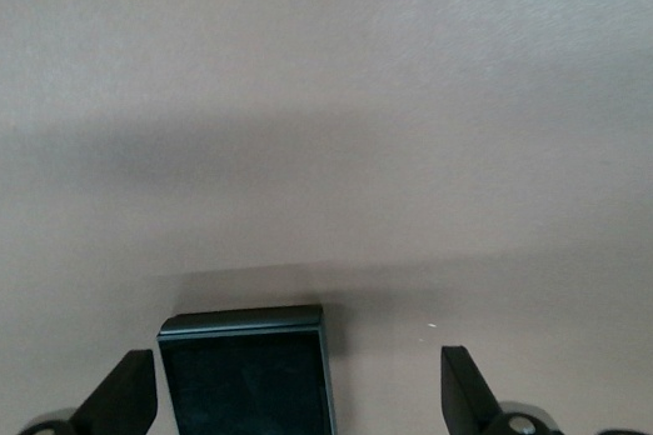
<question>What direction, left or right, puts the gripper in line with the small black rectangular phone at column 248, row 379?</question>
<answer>left</answer>
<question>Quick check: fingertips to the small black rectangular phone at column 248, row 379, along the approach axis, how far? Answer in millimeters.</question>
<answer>39</answer>
